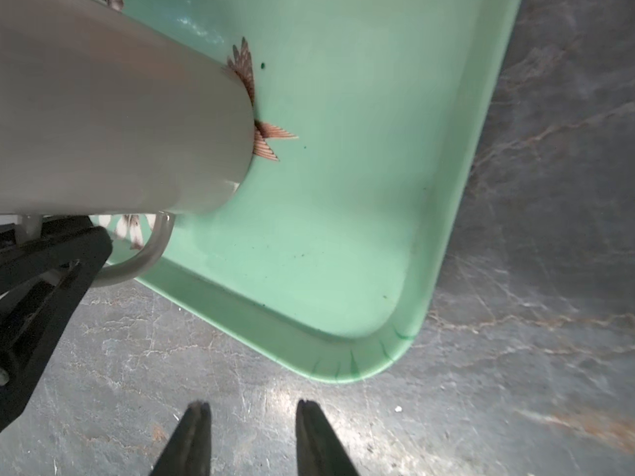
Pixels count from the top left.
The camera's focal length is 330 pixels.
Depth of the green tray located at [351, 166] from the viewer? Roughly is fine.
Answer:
Roughly 152 millimeters.
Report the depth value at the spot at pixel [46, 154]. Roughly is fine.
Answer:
That's 91 millimeters.
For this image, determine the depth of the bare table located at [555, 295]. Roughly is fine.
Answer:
The camera is 133 millimeters from the bare table located at [555, 295].
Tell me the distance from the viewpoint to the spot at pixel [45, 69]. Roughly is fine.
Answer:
The depth is 84 millimeters.
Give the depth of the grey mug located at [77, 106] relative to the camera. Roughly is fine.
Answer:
Looks like 93 millimeters.
